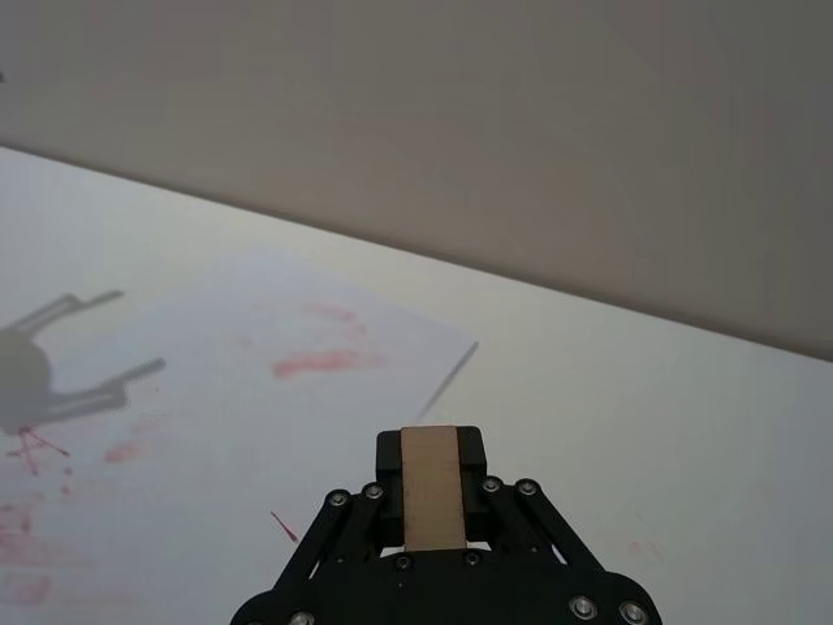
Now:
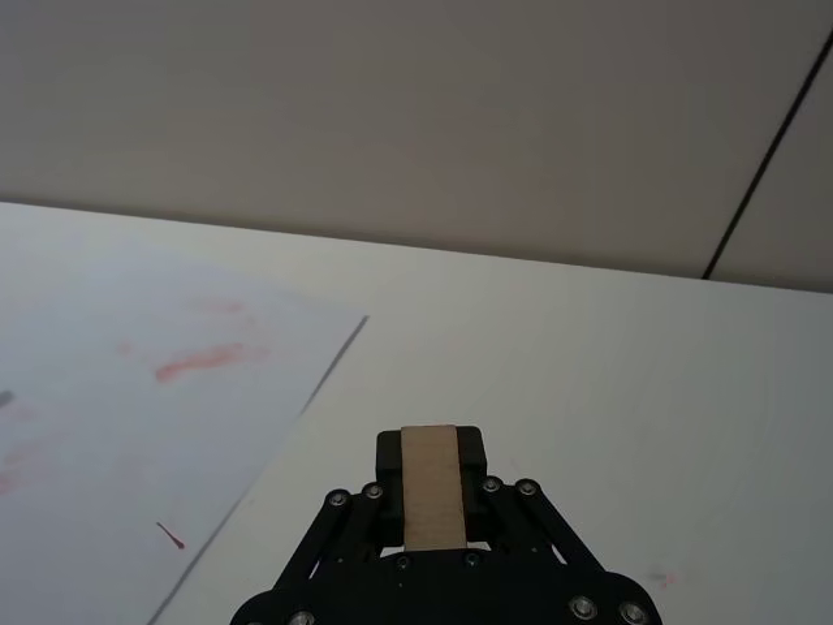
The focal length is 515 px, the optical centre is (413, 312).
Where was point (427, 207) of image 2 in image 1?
[545, 246]
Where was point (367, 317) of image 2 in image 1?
[477, 343]
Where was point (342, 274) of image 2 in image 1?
[454, 299]
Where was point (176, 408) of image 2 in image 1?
[290, 405]
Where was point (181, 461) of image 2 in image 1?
[293, 457]
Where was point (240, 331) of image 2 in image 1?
[353, 340]
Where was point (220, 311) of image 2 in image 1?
[335, 319]
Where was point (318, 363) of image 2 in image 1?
[428, 383]
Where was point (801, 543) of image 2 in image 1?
out of view
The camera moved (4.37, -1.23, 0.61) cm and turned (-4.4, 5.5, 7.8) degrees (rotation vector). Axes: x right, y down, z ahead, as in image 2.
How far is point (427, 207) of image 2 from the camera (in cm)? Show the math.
Same point in image 1: (545, 246)
Lens distortion: small
With the camera's turn undone = (545, 246) rotated by (4.4, -5.5, -7.8) degrees = (482, 193)
Parallax in x = 482 − 427 = 55 px
Pixels from centre = 482 − 413 = 69 px
Depth = (focal length × move right − pixels from centre × move ahead) ÷ parallax = (515 × 4.37 − 69 × 0.61) ÷ 55 = (2250.55 − 42.09) ÷ 55 = 2208.46 ÷ 55 = 40.2 cm
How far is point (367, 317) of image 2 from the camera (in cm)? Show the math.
Same point in image 1: (477, 343)
Lens distortion: small
With the camera's turn undone = (477, 343) rotated by (4.4, -5.5, -7.8) degrees = (428, 298)
Parallax in x = 428 − 367 = 61 px
Pixels from centre = 428 − 413 = 15 px
Depth = (focal length × move right − pixels from centre × move ahead) ÷ parallax = (515 × 4.37 − 15 × 0.61) ÷ 61 = (2250.55 − 9.15) ÷ 61 = 2241.4 ÷ 61 = 36.7 cm
